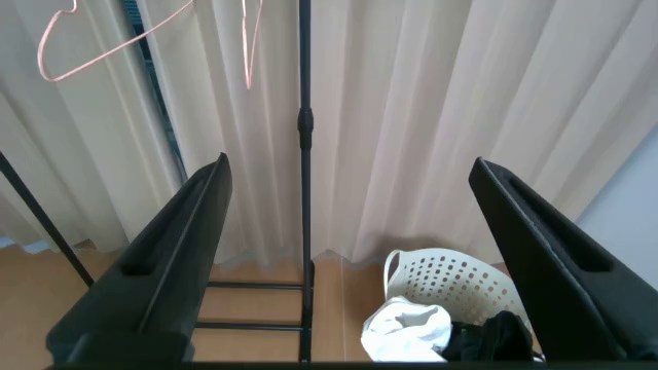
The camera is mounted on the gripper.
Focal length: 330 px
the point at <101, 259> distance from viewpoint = 53 in
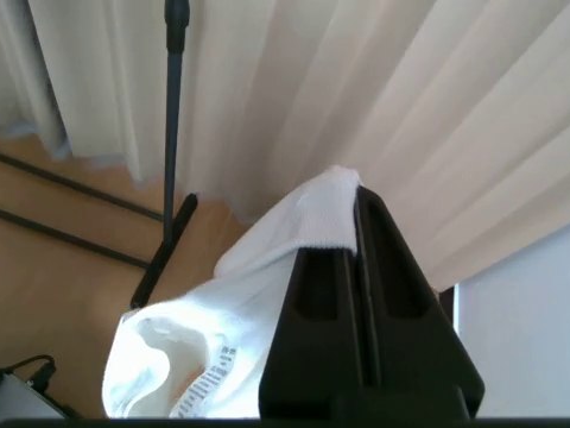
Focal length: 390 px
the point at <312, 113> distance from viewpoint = 36 in
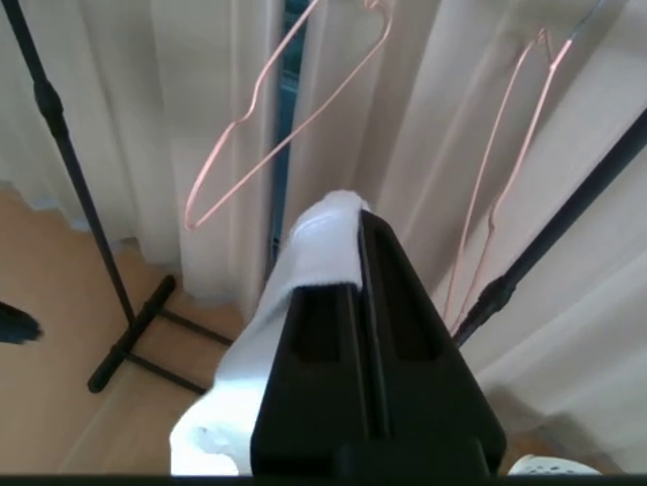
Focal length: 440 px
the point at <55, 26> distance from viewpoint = 33 in
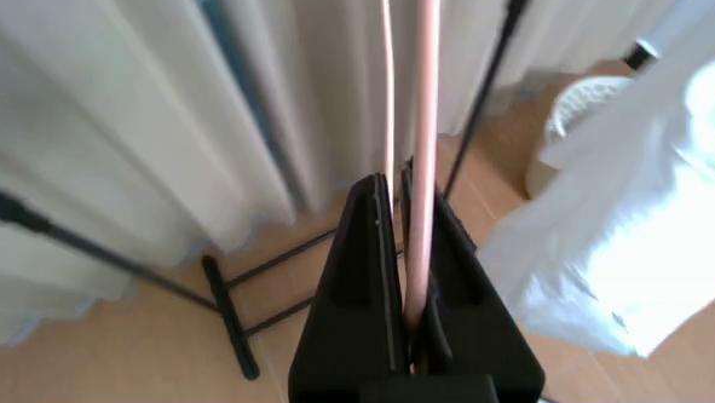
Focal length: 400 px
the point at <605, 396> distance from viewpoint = 41 in
